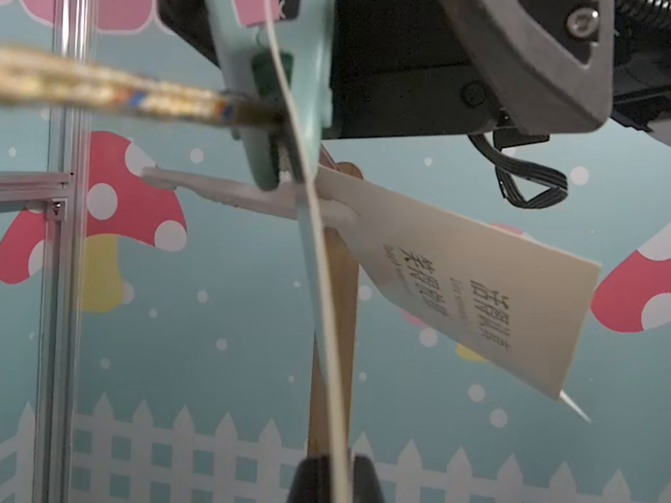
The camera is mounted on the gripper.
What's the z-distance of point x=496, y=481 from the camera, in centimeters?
68.2 cm

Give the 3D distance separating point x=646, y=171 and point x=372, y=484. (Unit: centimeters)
64.0 cm

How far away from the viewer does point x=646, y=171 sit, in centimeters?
60.9 cm

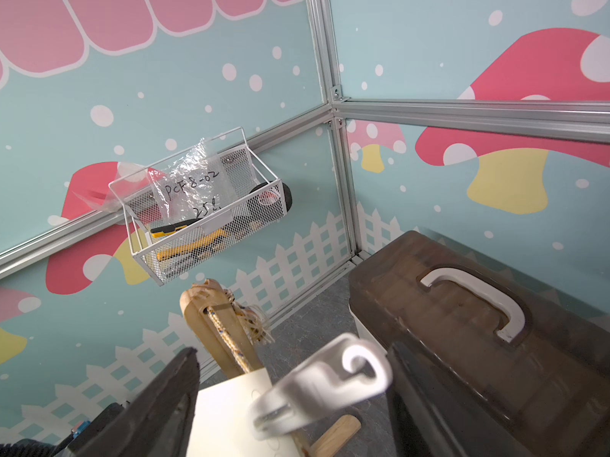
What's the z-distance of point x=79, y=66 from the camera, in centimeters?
35.6 cm

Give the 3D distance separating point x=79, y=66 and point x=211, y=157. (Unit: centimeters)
22.2 cm

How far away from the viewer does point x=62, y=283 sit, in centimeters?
43.8 cm

